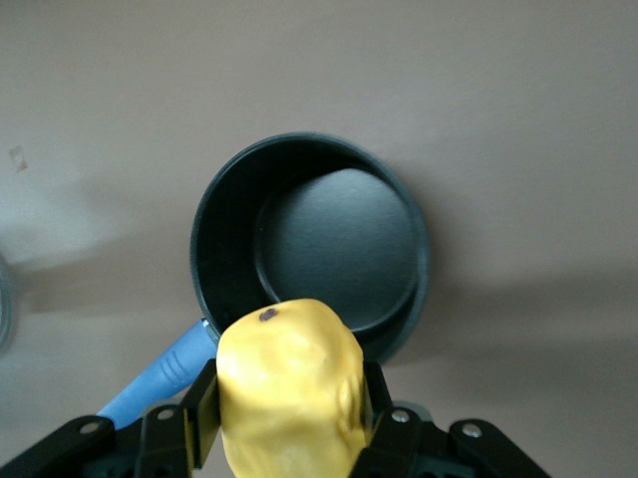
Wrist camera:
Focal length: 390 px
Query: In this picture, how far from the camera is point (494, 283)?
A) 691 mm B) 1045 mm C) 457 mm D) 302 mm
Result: D
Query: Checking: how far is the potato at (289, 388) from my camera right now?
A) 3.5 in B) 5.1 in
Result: B
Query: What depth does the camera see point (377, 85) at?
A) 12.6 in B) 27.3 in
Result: A
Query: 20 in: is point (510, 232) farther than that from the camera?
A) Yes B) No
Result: B
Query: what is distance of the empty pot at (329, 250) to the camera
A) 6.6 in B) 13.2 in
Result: B
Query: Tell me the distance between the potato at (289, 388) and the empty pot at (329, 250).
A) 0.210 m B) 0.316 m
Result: A
